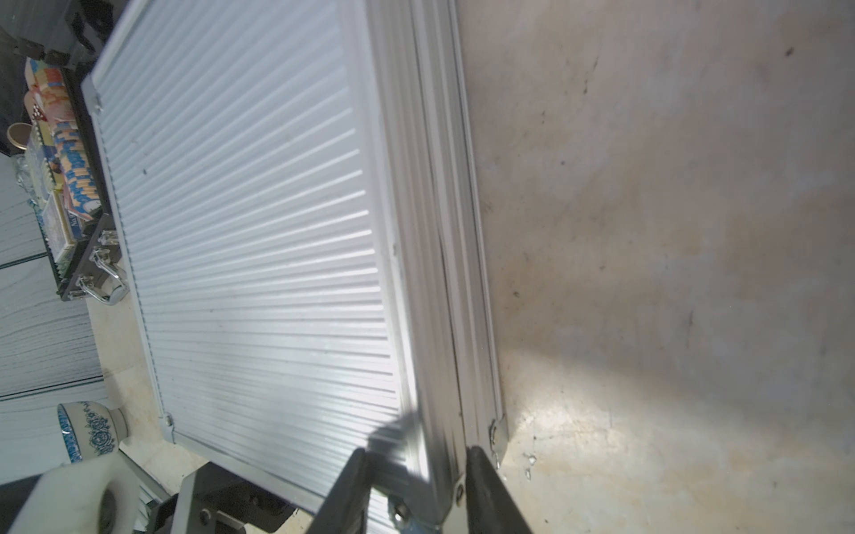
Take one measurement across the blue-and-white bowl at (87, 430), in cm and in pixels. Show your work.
Real size ≈ 8.0 cm
Edges: (85, 401), (100, 454)
Apparent size = √((100 - 85)² + (454 - 401)²) = 55 px
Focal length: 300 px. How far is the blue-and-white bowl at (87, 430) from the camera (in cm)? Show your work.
Depth = focal length × real size / apparent size = 300 × 8.0 / 55 = 43.6 cm
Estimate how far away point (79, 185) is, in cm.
29.3
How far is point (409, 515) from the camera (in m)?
0.083
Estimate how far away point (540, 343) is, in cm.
11.8
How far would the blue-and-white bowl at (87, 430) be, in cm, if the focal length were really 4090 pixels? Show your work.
Depth = focal length × real size / apparent size = 4090 × 8.0 / 55 = 594.9 cm
